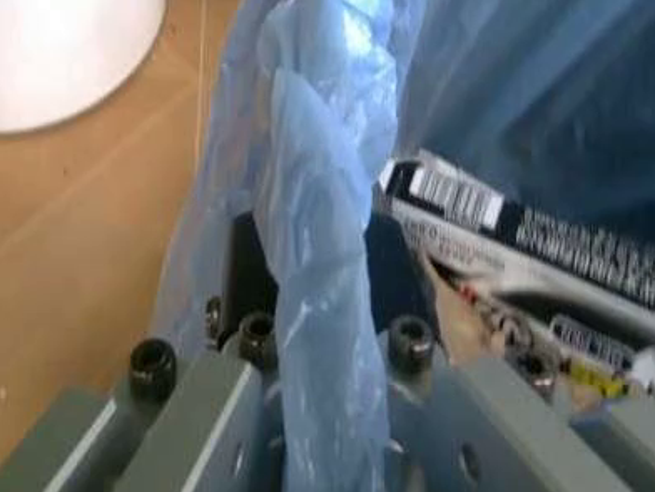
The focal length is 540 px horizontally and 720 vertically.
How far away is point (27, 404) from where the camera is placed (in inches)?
16.75

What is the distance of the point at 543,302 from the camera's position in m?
0.192

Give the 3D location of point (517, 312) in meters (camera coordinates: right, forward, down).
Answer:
(0.065, 0.199, 0.017)

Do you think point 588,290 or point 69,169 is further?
point 69,169

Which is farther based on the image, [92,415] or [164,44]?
[164,44]

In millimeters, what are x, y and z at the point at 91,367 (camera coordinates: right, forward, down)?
(-204, 447, 79)

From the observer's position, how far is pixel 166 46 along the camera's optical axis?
60.5 centimetres

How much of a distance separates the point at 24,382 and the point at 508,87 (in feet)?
1.349

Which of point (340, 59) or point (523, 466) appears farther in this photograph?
point (340, 59)

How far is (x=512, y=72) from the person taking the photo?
21.2cm

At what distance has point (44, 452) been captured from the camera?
0.234ft

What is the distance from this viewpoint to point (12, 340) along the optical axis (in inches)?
17.33

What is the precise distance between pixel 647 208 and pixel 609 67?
47 mm

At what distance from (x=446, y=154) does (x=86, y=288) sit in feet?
1.205

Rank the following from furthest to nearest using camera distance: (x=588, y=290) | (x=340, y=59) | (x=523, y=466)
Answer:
(x=588, y=290) > (x=340, y=59) > (x=523, y=466)

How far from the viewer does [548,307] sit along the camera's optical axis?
19.2cm

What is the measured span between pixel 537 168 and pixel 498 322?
0.192 feet

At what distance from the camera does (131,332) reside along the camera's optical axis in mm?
467

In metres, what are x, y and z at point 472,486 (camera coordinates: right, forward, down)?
(0.020, 0.082, 0.026)

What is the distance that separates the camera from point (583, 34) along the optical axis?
20.0 centimetres

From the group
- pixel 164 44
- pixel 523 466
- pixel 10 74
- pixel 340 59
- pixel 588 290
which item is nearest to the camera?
pixel 523 466

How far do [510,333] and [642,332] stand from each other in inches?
1.56

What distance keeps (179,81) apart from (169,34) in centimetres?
5.9
